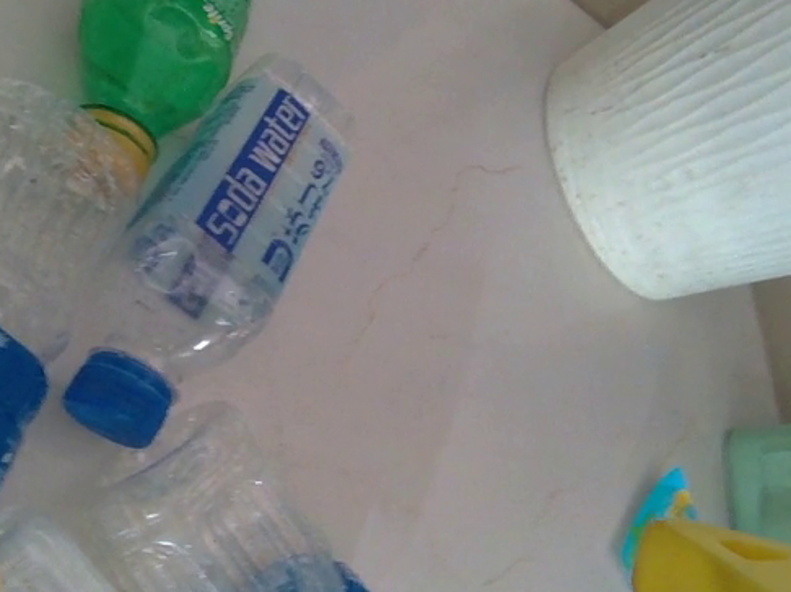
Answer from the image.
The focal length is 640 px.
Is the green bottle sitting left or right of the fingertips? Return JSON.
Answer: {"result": "left"}
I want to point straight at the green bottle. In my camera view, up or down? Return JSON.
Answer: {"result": "up"}
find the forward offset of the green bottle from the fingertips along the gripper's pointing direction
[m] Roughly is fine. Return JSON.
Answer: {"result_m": 0.18}
